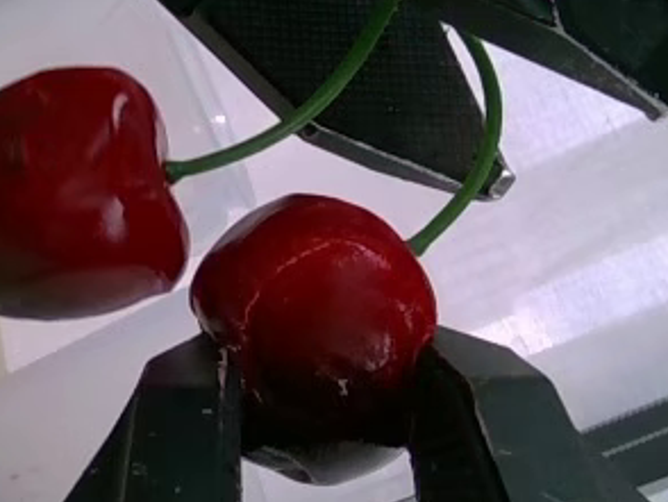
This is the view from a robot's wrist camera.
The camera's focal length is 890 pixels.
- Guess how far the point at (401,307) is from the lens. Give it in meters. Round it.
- Around 0.09 meters.
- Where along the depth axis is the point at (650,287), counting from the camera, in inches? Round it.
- Around 30 inches.
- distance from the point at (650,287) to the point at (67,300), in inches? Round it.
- Around 28 inches.
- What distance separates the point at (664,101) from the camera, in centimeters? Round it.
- Around 9 centimeters.
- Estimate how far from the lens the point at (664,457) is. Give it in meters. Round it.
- Around 0.68 meters.
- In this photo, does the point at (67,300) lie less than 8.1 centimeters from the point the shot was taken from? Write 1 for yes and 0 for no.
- 0
